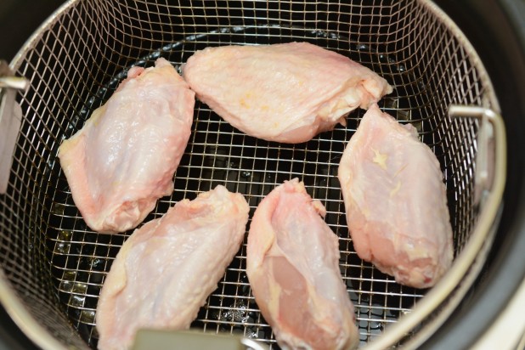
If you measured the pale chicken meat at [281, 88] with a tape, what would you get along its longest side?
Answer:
Around 9.9 centimetres, longest side.
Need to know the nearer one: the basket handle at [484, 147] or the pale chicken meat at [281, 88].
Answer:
Pretty sure it's the basket handle.
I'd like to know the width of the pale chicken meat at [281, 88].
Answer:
Looks like 4.7 centimetres.
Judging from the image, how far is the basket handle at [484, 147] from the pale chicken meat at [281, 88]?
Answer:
Roughly 11.5 centimetres.
